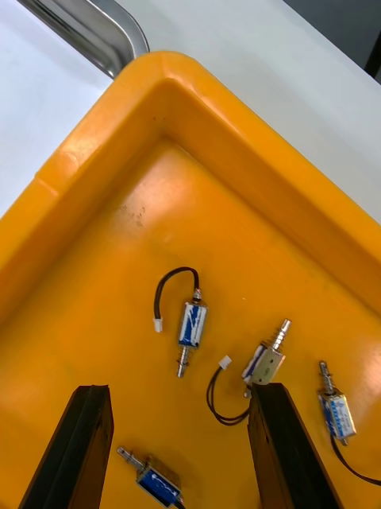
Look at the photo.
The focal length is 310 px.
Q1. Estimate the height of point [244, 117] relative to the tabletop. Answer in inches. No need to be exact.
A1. Roughly 3 inches

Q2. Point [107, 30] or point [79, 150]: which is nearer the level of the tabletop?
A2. Point [107, 30]

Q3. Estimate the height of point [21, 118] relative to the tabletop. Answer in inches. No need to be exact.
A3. Roughly 0 inches

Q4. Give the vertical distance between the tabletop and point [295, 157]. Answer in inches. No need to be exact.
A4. Roughly 3 inches

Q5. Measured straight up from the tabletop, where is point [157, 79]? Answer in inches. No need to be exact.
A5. Roughly 3 inches

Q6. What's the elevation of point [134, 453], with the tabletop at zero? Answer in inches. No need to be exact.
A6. Roughly 0 inches

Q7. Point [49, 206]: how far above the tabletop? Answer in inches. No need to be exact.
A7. Roughly 3 inches

